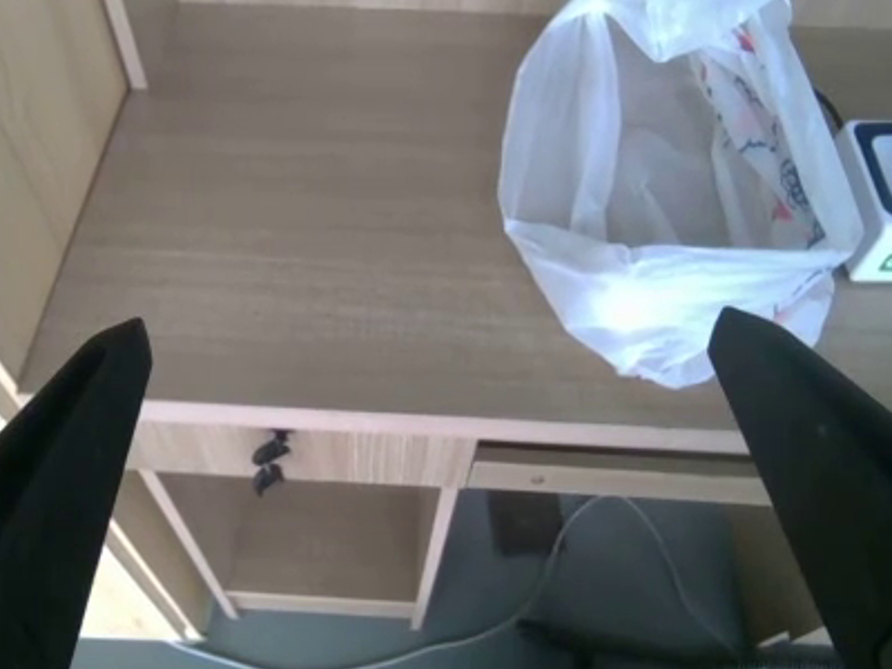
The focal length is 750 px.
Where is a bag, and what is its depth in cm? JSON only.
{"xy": [661, 157], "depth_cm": 60.0}
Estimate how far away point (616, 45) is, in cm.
59.7
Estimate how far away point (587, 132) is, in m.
0.561
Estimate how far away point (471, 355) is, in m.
0.510
